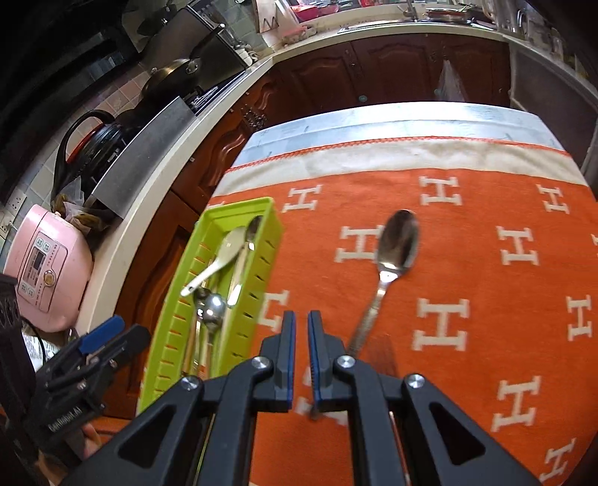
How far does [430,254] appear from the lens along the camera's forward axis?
0.190 metres

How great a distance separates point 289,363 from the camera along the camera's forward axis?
8.1cm

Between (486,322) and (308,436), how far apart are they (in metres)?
0.181

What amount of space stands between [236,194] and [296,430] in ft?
1.137

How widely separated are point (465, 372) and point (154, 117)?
2.196 feet

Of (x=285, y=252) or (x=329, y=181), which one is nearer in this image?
(x=285, y=252)

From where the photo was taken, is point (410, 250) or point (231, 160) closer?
point (410, 250)

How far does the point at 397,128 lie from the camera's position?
29.8 cm

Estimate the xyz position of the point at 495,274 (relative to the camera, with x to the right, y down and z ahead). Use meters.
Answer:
(0.179, 0.015, 0.151)

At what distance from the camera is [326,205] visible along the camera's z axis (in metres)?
0.271

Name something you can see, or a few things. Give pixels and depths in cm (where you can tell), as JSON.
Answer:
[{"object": "orange cloth", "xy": [486, 261], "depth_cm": 16.1}, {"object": "pink rice cooker", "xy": [45, 261]}, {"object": "metal spoon", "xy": [394, 257], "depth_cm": 19.2}, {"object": "fork", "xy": [381, 354], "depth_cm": 16.8}, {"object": "lime green utensil tray", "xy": [239, 318], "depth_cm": 19.9}]

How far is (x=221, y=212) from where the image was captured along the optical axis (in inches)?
11.45

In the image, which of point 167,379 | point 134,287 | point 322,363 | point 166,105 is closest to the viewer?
point 322,363

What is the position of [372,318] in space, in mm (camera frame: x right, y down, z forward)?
(62, 52, 184)

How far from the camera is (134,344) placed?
0.117 m

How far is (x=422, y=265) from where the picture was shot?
18.9 cm

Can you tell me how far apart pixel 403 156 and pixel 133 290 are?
1.594 feet

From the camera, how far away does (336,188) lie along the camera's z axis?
0.914 feet
